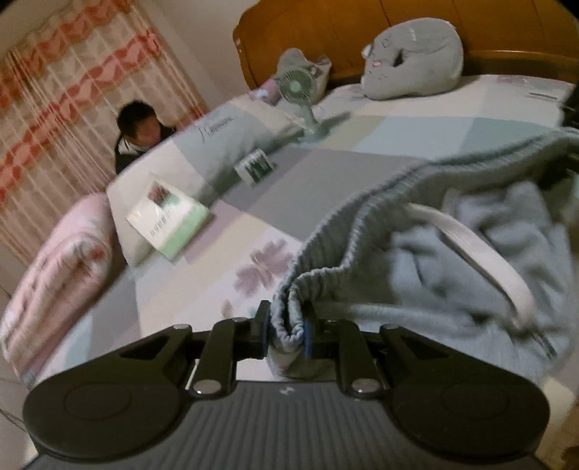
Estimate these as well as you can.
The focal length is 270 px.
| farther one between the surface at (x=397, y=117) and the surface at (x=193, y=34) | The surface at (x=193, y=34) |
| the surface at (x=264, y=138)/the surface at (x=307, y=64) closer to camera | The surface at (x=264, y=138) |
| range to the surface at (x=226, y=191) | 75 cm |
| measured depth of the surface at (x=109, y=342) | 53 cm |
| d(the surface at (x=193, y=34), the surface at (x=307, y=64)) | 159 cm |
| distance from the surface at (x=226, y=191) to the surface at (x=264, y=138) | 19 cm |
